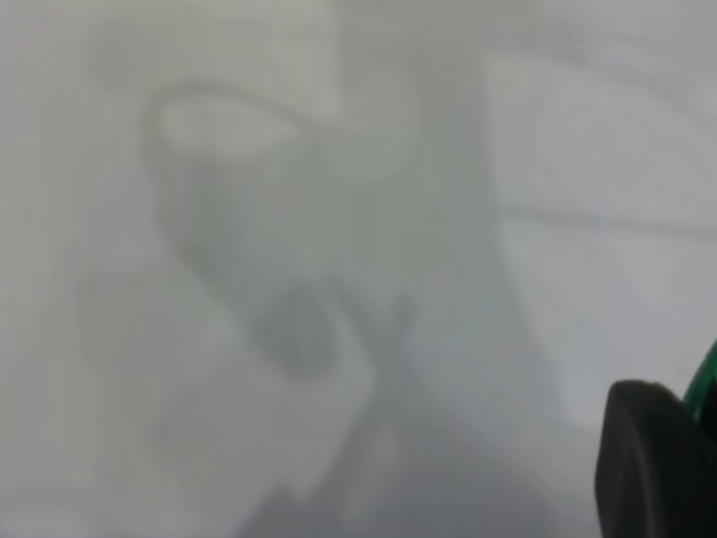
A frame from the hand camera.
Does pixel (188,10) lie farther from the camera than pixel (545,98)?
No.
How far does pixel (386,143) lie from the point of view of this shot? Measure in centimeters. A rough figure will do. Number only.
30
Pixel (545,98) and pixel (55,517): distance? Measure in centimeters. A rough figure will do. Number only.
24
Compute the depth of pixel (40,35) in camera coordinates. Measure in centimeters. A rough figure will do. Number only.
27
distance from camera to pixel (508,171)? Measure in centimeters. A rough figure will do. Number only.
32
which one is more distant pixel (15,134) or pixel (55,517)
pixel (15,134)
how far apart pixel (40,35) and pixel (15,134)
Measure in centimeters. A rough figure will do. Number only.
4
